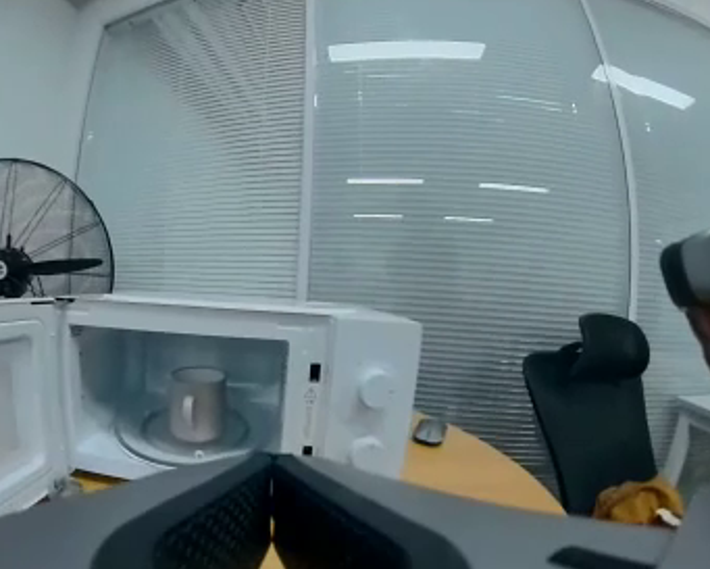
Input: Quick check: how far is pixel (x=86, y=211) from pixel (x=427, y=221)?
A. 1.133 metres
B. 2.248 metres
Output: A.
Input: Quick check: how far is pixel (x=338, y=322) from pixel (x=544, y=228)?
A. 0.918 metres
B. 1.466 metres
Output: A.
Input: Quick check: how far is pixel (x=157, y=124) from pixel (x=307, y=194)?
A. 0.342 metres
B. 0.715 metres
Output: B.
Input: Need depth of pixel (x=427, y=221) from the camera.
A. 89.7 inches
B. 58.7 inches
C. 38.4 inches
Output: C.
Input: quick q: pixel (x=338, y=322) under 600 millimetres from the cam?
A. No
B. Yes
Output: B.
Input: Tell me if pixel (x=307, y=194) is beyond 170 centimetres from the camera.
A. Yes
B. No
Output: B.
